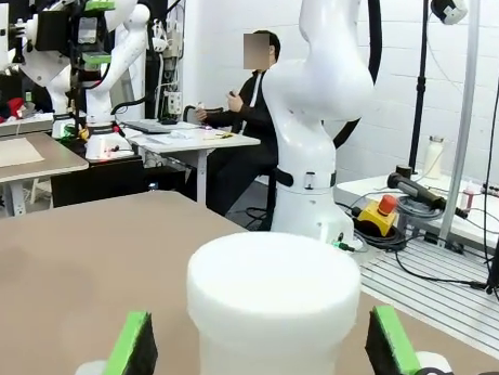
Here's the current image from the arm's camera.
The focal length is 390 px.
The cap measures 4.5 centimetres across.
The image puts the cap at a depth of 10.0 centimetres.
